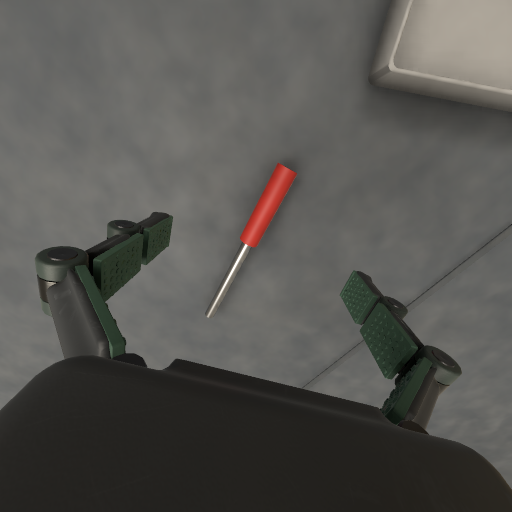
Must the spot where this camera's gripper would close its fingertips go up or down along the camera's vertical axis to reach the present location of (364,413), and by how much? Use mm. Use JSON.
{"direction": "down", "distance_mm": 35}

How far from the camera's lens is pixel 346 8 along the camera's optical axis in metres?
0.225

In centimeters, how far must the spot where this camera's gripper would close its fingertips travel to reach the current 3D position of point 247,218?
16.1

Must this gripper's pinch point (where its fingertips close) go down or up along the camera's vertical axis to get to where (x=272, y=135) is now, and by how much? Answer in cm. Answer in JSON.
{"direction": "up", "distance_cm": 14.9}

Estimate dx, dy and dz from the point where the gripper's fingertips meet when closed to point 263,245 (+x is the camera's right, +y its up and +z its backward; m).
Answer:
(0.007, 0.017, -0.167)

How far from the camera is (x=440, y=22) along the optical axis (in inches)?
8.81

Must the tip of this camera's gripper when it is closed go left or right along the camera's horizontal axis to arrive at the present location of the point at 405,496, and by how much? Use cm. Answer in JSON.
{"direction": "right", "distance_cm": 1.9}

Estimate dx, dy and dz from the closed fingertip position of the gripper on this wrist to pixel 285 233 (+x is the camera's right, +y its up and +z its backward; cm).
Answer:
(3.9, 3.4, -15.7)

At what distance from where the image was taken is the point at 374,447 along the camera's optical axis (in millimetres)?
41

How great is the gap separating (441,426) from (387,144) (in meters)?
0.625

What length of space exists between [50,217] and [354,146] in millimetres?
436

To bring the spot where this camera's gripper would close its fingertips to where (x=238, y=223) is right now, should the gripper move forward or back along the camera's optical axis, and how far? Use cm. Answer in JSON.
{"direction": "forward", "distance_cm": 15.4}

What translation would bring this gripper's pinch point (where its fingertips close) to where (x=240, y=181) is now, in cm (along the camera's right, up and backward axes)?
(-2.5, 10.1, -12.9)

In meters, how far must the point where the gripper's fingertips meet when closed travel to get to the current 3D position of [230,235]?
0.170

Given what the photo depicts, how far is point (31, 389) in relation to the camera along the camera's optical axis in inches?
1.36

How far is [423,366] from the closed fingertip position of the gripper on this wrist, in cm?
11.0

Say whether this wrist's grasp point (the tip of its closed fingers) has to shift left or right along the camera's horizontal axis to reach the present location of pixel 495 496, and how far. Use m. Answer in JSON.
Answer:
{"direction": "right", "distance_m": 0.038}

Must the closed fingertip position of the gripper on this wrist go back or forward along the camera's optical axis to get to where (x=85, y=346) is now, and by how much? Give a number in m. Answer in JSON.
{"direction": "back", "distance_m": 0.105}

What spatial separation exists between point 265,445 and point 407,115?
343mm

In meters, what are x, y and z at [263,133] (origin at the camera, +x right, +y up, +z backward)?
(0.009, 0.150, -0.274)
